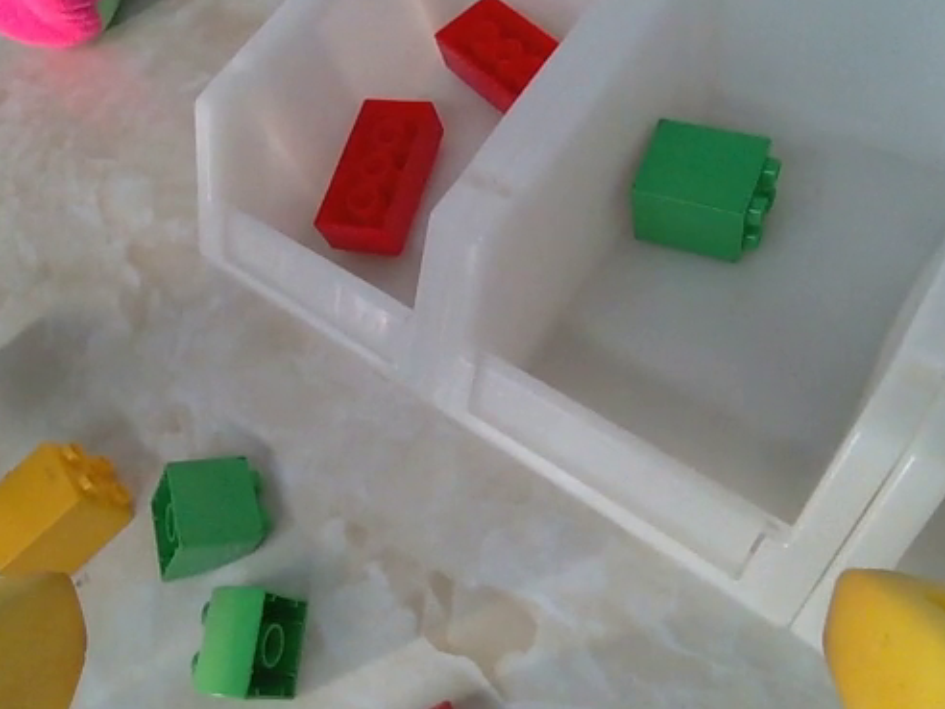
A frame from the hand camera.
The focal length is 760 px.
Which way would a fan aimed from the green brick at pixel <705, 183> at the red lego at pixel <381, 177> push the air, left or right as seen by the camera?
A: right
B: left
B
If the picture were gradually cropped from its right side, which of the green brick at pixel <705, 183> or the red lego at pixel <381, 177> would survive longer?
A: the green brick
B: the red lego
B
